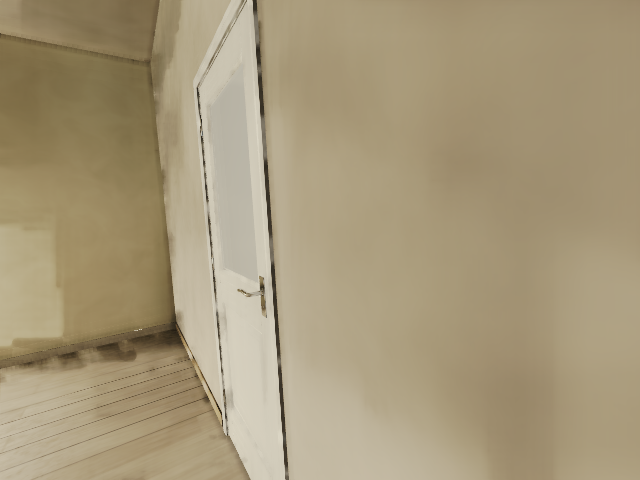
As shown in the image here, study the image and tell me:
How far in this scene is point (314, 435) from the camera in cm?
85.3

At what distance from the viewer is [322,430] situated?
0.81 meters

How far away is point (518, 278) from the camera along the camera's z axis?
1.190 feet

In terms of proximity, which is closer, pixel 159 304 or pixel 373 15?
pixel 373 15

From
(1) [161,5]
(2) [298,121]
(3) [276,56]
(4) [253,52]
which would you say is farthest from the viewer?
(1) [161,5]

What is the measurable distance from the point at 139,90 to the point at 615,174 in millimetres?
4080

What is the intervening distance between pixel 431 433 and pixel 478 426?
3.94 inches

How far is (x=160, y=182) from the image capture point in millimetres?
3442

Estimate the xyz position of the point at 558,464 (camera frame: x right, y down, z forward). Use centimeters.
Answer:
(27.5, 25.9, 34.6)

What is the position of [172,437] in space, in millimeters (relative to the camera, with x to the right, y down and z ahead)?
(-886, 1186, 1798)

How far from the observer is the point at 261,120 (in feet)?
3.04

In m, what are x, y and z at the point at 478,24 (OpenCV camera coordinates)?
(0.198, -0.269, 0.374)

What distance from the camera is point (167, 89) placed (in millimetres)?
2497

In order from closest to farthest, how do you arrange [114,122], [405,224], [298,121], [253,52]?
1. [405,224]
2. [298,121]
3. [253,52]
4. [114,122]

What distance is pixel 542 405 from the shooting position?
35.4 centimetres

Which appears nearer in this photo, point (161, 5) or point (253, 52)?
point (253, 52)

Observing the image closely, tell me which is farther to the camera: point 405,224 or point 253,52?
point 253,52

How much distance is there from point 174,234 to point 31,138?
157.8cm

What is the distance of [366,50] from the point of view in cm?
53.9

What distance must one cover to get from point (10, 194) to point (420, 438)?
387.6 cm

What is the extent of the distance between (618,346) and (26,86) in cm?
423.5

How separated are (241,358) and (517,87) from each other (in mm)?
1440

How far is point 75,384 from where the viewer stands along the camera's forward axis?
8.047ft
